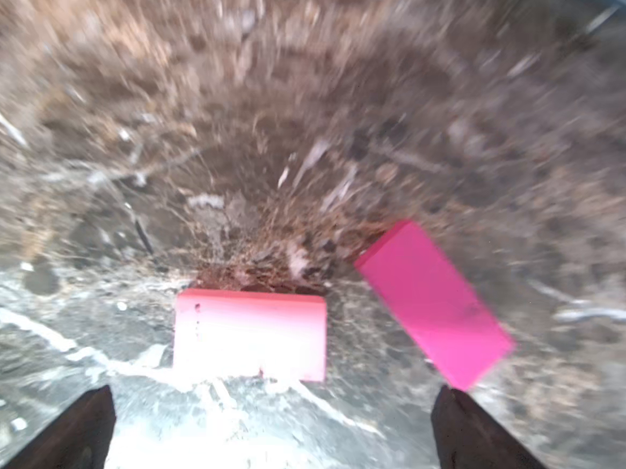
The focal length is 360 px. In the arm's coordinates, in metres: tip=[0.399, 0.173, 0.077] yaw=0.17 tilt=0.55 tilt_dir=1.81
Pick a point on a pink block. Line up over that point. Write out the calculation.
Pink block: pixel (250, 335)
Spot straight below the gripper: (277, 349)
Gap right in the picture: about -0.010 m
Gap up in the picture: about 0.005 m
Picture right, in the arm's axes = (cos(yaw), sin(yaw)) = (cos(0.17), sin(0.17)) = (0.986, 0.169)
Picture up, in the arm's axes = (-sin(yaw), cos(yaw)) = (-0.169, 0.986)
Move = gap right * picture right + gap up * picture up = -0.010 * (0.986, 0.169) + 0.005 * (-0.169, 0.986) = (-0.011, 0.003) m
Target = tip + move = (0.399, 0.173) + (-0.011, 0.003) = (0.388, 0.176) m
Length of the move = sqrt((-0.011)^2 + 0.003^2) = 0.011 m
Lined up before moving (within 0.02 m)? 0.011 < 0.02, so yes
